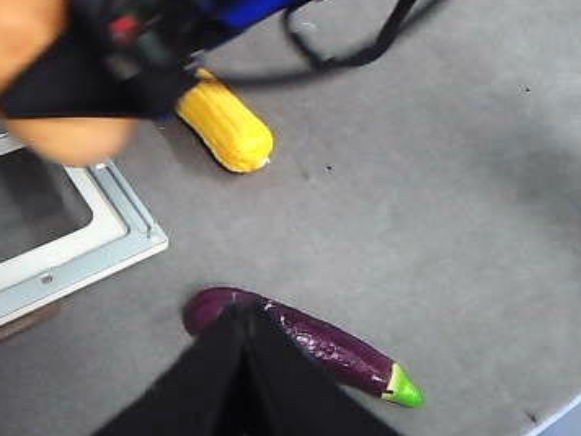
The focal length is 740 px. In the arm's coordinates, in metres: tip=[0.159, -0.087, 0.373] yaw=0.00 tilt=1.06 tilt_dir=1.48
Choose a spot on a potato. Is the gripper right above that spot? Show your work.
Potato: pixel (10, 44)
Going straight down, the gripper lands: below the picture
Gap right in the picture ≈ -0.087 m
Gap up in the picture ≈ 0.198 m
Picture right, in the arm's axes = (cos(yaw), sin(yaw)) = (cos(0.00), sin(0.00)) = (1.000, 0.000)
Picture up, in the arm's axes = (-sin(yaw), cos(yaw)) = (0.000, 1.000)
Move = gap right × picture right + gap up × picture up = -0.087 × (1.000, 0.000) + 0.198 × (0.000, 1.000) = (-0.087, 0.198) m
New position = tip + move = (0.159, -0.087) + (-0.087, 0.198) = (0.072, 0.111) m
Length of the move = √((-0.087)² + 0.198²) = 0.216 m
Lined up (within 0.02 m)? 0.216 ≥ 0.02, so no
